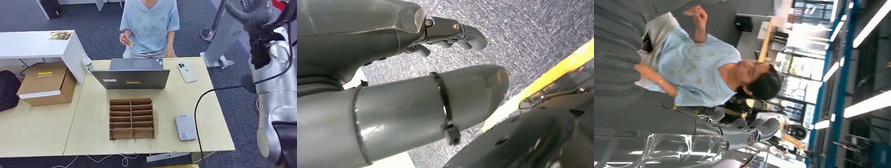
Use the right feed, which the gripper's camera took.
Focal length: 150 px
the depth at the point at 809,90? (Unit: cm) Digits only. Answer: 546
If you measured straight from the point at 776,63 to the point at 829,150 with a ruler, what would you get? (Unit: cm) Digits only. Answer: 213
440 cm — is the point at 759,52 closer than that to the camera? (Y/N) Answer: Y.
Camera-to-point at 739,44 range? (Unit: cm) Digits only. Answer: 326
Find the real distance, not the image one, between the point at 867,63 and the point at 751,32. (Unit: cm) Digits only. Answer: 243
